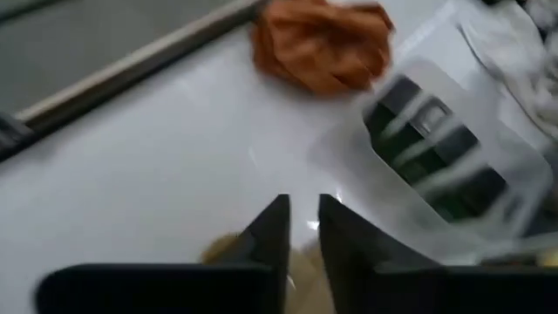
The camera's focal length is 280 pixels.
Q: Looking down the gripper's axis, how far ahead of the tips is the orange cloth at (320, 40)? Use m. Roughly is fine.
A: 0.29
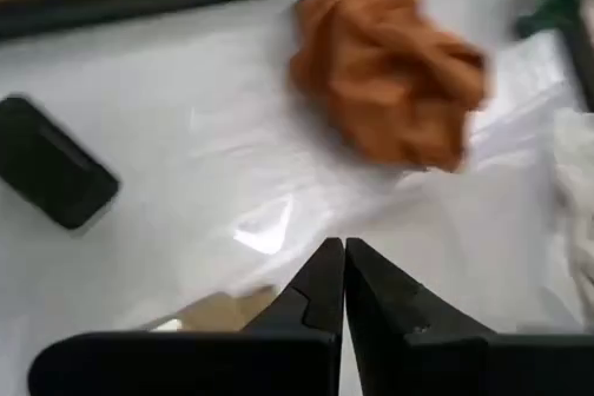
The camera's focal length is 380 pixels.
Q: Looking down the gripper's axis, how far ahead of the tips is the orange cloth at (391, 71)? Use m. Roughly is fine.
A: 0.21
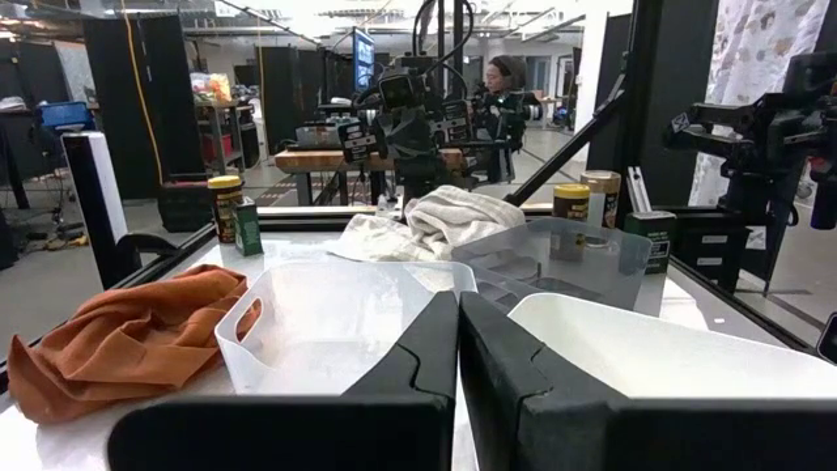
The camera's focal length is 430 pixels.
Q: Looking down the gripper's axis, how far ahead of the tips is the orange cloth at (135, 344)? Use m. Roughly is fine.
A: 0.19
